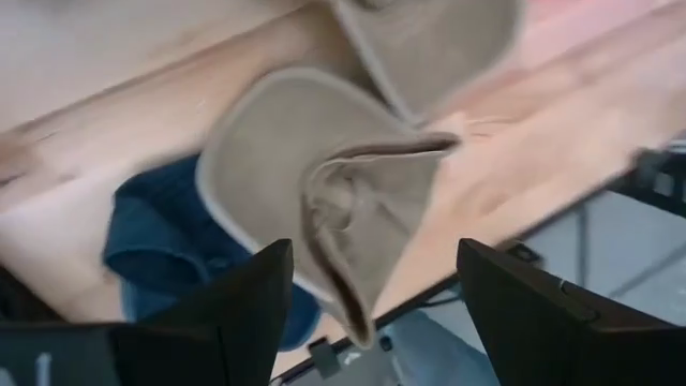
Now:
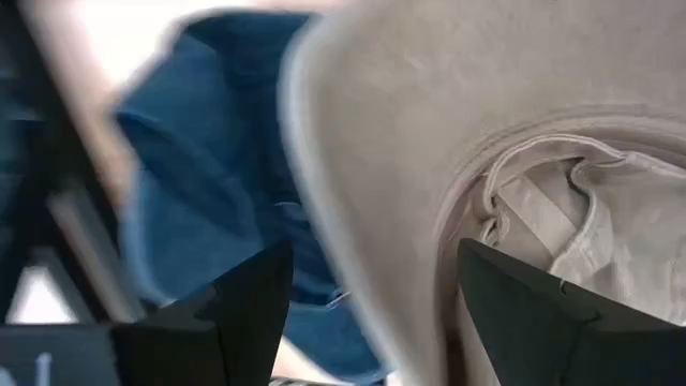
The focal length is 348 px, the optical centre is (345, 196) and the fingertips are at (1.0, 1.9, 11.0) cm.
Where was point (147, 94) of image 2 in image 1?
[120, 238]
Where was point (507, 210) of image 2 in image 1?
[324, 202]
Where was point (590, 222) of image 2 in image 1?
[359, 190]
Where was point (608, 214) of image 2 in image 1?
[366, 183]
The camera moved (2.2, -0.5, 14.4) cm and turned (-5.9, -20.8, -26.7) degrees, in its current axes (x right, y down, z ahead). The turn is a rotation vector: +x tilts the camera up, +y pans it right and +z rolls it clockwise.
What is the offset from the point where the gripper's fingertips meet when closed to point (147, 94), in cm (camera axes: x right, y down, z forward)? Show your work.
Match in image 1: (120, 238)
Lens distortion: small
With the camera's turn undone = (120, 238) rotated by (5.9, 20.8, 26.7) degrees = (278, 135)
Parallax in x = 278 - 147 = 131 px
Pixels from centre = 278 - 345 = -67 px
Depth = (focal length * move right - pixels from centre * move ahead) / parallax = (348 * 2.2 - (-67) * 14.4) / 131 = (765.6 - (-964.8)) / 131 = 1730.4 / 131 = 13.2 cm
Right of the camera = (x - centre x) * depth / focal length = (147 - 345) * 13.2 / 348 = -7.5 cm
Down from the camera = (y - centre y) * depth / focal length = (94 - 196) * 13.2 / 348 = -3.9 cm
From the fingertips = (right, down, depth) - fingertips = (-7.5, -3.9, 13.2) - (1.0, 1.9, 11.0) = (-8.5, -5.8, 2.2) cm
Between the fingers? no
